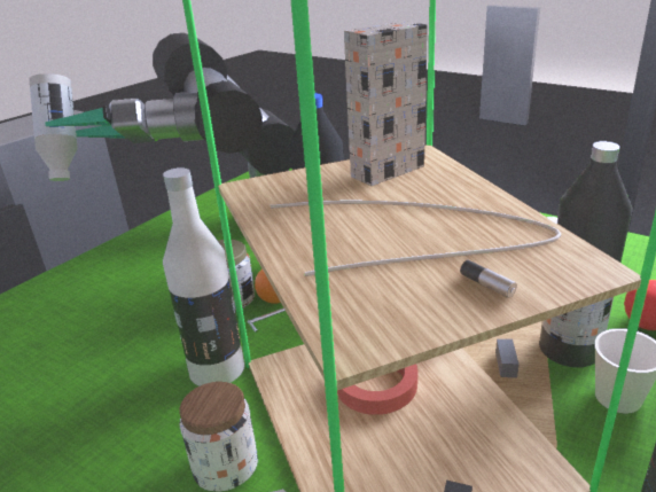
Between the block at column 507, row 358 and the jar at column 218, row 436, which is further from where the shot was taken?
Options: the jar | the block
the block
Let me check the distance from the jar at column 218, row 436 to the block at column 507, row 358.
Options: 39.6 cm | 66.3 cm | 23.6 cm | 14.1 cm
39.6 cm
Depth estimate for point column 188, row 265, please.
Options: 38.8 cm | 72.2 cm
72.2 cm
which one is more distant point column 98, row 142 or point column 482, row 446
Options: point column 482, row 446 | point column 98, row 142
point column 98, row 142
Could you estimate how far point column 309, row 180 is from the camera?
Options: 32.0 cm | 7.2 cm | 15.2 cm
32.0 cm
